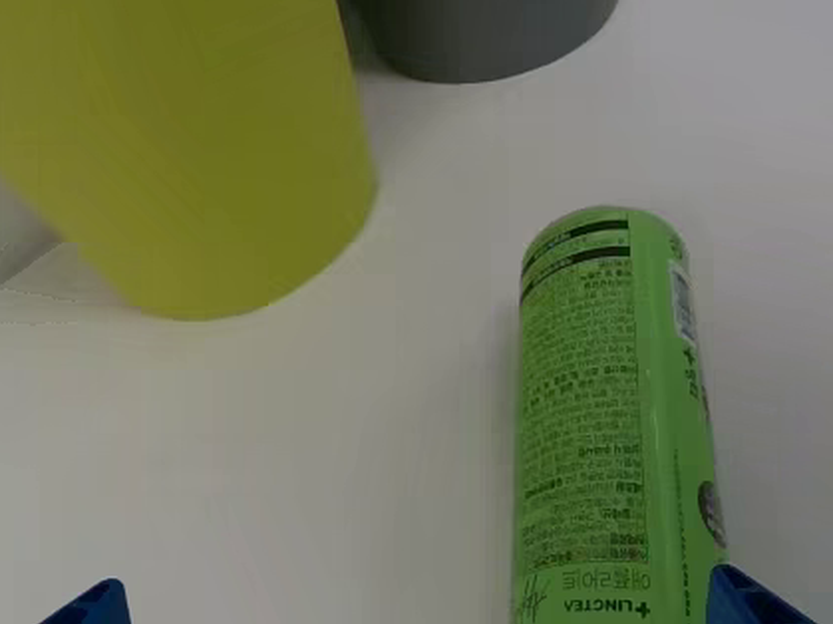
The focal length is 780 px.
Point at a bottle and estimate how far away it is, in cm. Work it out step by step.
Location: (617, 471)
Edges: (513, 548), (724, 541)
Size in pixels = sqrt((724 - 513)**2 + (548 - 541)**2) = 211 px
True size ~ 5.9 cm
Depth = focal length * true size / size in pixels = 780 * 5.9 / 211 = 21.8 cm
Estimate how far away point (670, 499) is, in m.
0.21
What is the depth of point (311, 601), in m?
0.28
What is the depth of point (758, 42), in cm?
41.0
